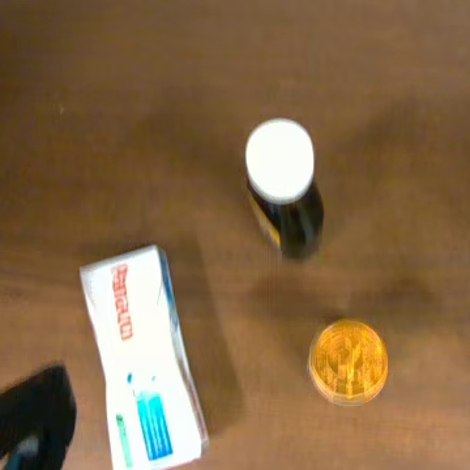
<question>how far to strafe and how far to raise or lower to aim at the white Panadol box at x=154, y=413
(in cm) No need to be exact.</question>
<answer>left 7 centimetres; down 12 centimetres</answer>
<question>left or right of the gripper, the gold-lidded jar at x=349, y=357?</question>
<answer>right</answer>
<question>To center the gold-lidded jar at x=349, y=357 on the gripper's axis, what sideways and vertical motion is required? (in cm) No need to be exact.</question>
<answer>right 3 centimetres; down 8 centimetres</answer>
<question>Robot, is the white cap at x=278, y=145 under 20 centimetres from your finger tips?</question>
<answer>yes</answer>
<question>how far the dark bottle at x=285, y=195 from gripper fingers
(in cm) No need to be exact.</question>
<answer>11 centimetres</answer>
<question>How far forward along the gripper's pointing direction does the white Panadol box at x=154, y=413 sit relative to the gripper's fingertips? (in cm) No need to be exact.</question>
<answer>9 centimetres</answer>
